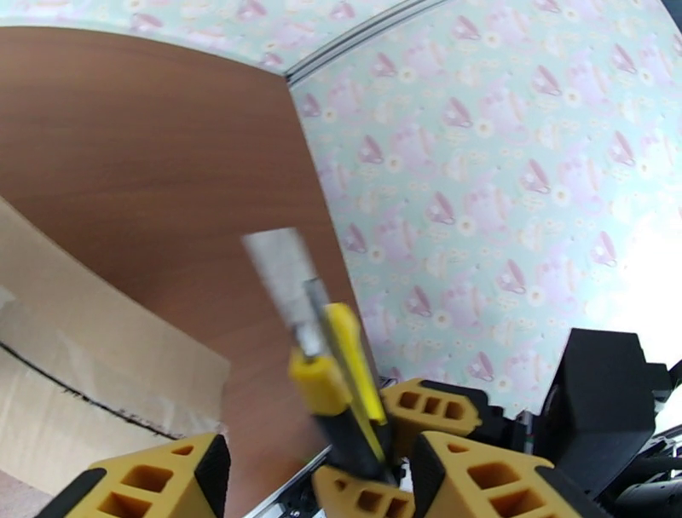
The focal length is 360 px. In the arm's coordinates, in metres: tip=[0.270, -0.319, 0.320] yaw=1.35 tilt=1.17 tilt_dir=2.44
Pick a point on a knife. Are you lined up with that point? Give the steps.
Knife: pixel (328, 366)
Going straight down, the gripper lands at: (151, 427)
Offset right in the picture ≈ -0.002 m
Offset up in the picture ≈ 0.023 m
Picture right, in the arm's axes = (cos(yaw), sin(yaw)) = (cos(1.35), sin(1.35)) = (0.219, 0.976)
Picture up, in the arm's axes = (-sin(yaw), cos(yaw)) = (-0.976, 0.219)
Move = offset right · picture right + offset up · picture up = -0.002 · (0.219, 0.976) + 0.023 · (-0.976, 0.219) = (-0.023, 0.003) m
Target = tip + move = (0.270, -0.319) + (-0.023, 0.003) = (0.247, -0.316) m
Length of the move = √((-0.023)² + 0.003²) = 0.023 m
Lined up (within 0.02 m)? 0.023 ≥ 0.02, so no
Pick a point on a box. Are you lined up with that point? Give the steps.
Box: pixel (77, 358)
Going straight down, the gripper lands at: (151, 427)
Offset right in the picture ≈ -0.048 m
Offset up in the picture ≈ 0.029 m
Picture right, in the arm's axes = (cos(yaw), sin(yaw)) = (cos(1.35), sin(1.35)) = (0.219, 0.976)
Picture up, in the arm's axes = (-sin(yaw), cos(yaw)) = (-0.976, 0.219)
Move = offset right · picture right + offset up · picture up = -0.048 · (0.219, 0.976) + 0.029 · (-0.976, 0.219) = (-0.039, -0.040) m
Target = tip + move = (0.270, -0.319) + (-0.039, -0.040) = (0.231, -0.359) m
Length of the move = √((-0.039)² + (-0.040)²) = 0.056 m
Lined up (within 0.02 m)? 0.056 ≥ 0.02, so no
